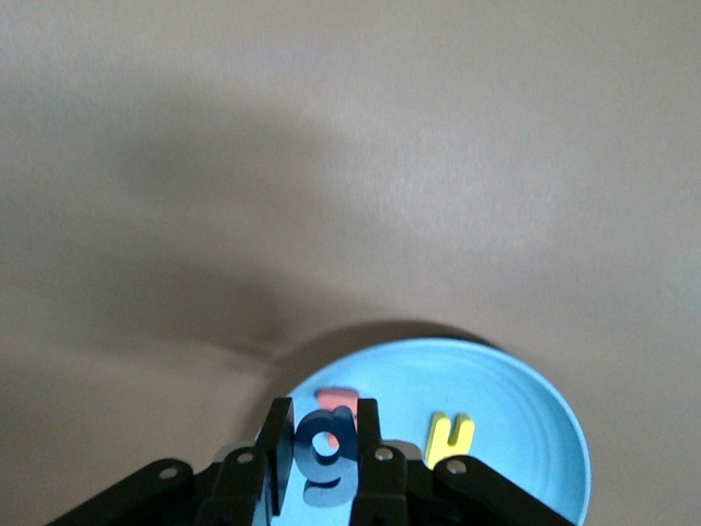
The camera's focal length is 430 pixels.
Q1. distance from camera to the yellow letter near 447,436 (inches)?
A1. It's roughly 9.4 inches from the lens.

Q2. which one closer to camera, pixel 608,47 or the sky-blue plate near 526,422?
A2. Pixel 608,47, by the look of it.

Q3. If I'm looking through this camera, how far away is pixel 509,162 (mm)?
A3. That's 222 millimetres.

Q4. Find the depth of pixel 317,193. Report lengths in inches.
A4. That's 8.6 inches.

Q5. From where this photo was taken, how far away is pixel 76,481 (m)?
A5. The camera is 0.242 metres from pixel 76,481.

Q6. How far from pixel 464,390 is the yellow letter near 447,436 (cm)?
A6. 2.8 centimetres

